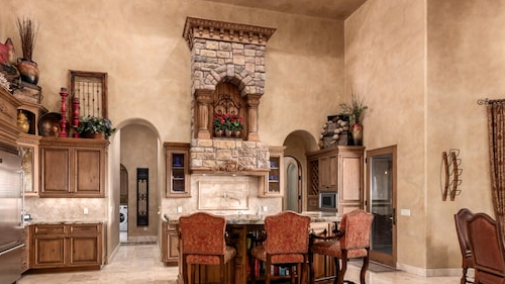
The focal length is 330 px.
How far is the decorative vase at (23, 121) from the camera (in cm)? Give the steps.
Opposite edges: (22, 110), (22, 132)
True span ≈ 37.1 cm
Span in pixels = 132 - 110 = 22 px
Depth = focal length · true span / span in pixels = 330 · 37.1 / 22 = 556.5 cm
